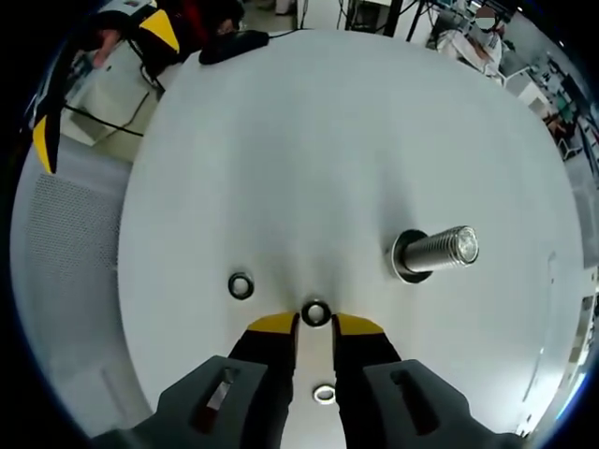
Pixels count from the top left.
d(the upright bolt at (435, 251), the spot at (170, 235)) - 18.2 centimeters.
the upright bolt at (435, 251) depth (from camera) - 8.0 centimeters.
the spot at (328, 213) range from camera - 13.9 centimeters.
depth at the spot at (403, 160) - 15.0 centimeters.
